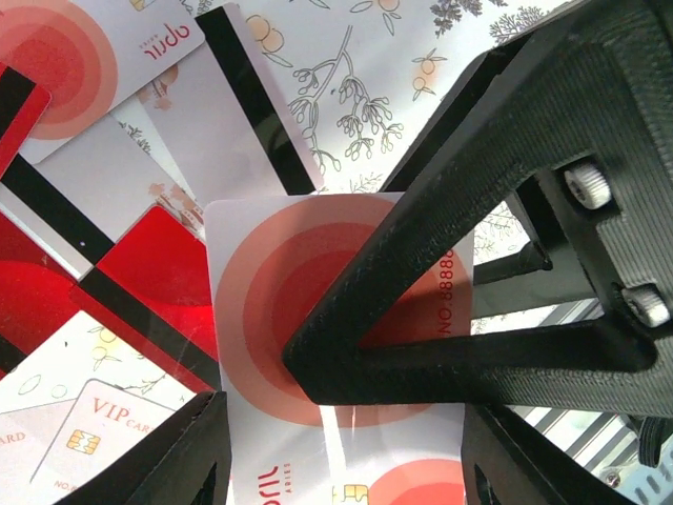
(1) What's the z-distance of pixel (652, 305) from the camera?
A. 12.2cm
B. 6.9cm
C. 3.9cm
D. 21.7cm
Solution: B.
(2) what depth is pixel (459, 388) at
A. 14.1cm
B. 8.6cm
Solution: B.
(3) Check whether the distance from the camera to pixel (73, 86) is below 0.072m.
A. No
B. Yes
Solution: A.
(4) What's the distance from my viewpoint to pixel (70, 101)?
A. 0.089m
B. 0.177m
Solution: B.
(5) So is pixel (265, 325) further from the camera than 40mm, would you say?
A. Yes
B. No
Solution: A.
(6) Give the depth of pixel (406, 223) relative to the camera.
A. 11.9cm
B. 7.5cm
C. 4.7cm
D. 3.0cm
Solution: B.
